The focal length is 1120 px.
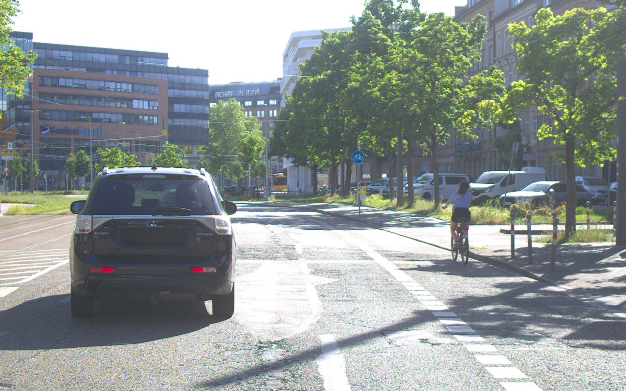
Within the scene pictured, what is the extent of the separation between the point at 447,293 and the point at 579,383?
24.1ft

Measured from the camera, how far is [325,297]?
15.3 m

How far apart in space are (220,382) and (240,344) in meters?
2.00

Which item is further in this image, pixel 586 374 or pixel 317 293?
pixel 317 293

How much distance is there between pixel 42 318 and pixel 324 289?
5152mm

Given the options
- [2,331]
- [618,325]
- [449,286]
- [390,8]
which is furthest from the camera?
[390,8]

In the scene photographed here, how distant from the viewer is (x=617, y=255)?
2200 centimetres

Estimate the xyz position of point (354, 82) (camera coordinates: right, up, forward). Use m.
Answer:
(2.13, 5.26, 54.27)

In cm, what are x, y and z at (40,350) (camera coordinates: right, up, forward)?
(-245, -143, 1011)

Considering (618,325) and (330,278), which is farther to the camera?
(330,278)

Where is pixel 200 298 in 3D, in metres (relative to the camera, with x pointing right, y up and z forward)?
(-1.10, -1.06, 11.13)

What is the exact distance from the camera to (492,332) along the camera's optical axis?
457 inches

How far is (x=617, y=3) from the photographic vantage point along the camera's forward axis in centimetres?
2188

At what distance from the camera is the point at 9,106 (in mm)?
69472

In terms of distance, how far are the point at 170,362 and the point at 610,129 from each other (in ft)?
59.8

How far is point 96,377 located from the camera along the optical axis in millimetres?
8663

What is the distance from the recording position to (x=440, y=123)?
48085mm

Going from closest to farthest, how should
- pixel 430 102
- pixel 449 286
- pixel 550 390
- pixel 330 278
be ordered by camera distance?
pixel 550 390 < pixel 449 286 < pixel 330 278 < pixel 430 102

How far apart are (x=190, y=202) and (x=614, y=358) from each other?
14.2 feet

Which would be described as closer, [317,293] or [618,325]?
[618,325]

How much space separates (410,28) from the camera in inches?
2229

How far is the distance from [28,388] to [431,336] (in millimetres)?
4481

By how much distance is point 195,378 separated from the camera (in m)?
8.68
